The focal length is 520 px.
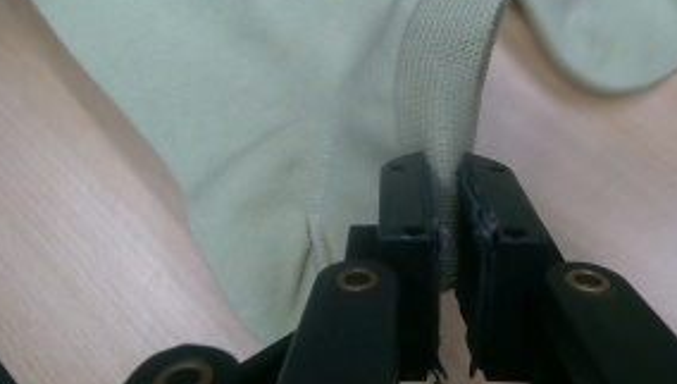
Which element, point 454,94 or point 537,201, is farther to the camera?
point 537,201

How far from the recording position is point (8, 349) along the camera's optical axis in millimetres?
162

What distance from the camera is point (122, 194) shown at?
0.171m

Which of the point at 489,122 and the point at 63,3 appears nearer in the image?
the point at 489,122

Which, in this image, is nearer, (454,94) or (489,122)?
(454,94)

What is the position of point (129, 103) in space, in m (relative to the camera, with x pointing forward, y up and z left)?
(0.176, 0.029, 0.067)

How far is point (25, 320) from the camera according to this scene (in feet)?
0.538

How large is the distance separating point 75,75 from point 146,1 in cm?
3.9

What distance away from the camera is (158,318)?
15.9cm

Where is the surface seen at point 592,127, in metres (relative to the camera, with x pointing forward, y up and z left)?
(0.158, 0.021, -0.081)

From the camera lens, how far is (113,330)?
0.160 m

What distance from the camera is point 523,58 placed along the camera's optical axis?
0.168m

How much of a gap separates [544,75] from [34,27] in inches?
7.10

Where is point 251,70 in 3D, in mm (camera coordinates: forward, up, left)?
(143, 33, 23)

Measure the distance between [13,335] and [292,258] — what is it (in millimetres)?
102

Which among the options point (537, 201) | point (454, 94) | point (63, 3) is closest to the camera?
point (454, 94)

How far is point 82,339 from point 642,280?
16.4cm

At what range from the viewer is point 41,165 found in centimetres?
17.8

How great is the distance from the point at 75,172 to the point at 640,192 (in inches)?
7.04

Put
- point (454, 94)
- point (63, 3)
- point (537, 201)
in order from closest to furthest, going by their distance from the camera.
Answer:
point (454, 94) < point (537, 201) < point (63, 3)

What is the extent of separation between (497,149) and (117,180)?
0.121 metres

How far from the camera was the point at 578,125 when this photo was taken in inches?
6.25

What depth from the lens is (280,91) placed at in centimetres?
13.7
